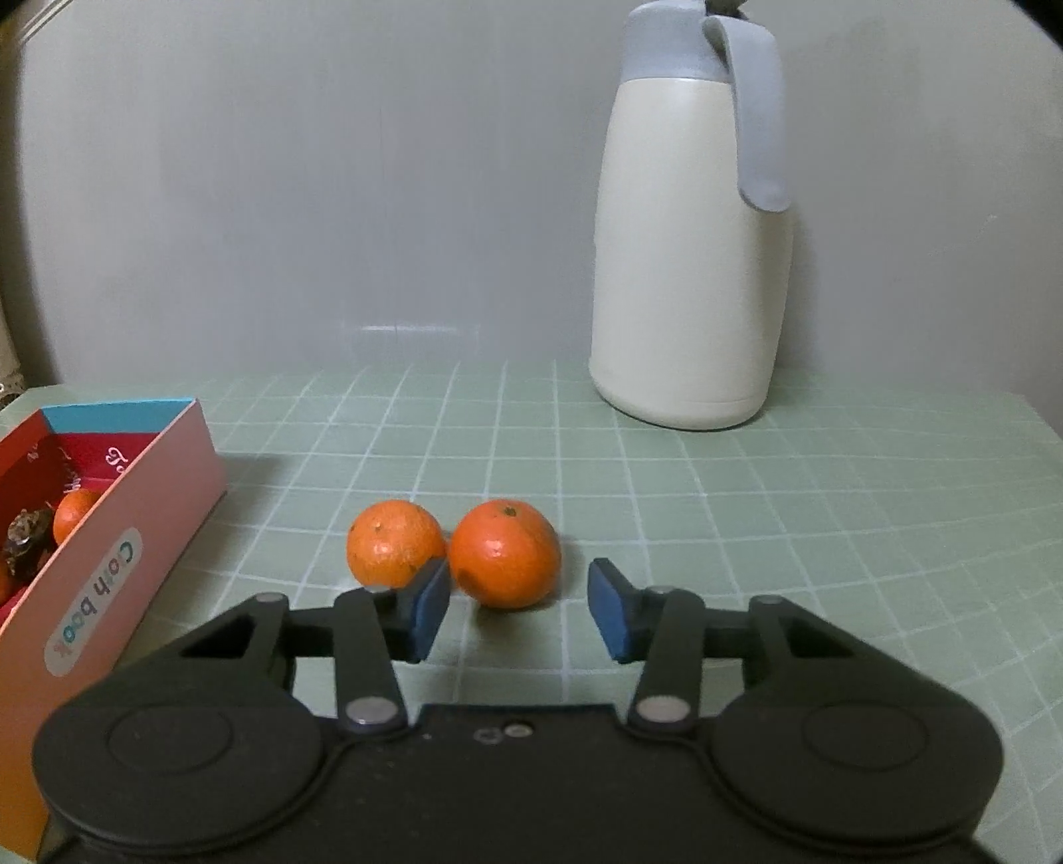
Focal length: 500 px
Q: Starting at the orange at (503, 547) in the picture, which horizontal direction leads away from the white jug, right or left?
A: left
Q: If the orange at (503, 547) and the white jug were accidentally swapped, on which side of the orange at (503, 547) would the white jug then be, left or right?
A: left
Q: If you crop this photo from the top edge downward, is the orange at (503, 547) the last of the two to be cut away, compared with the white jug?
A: yes
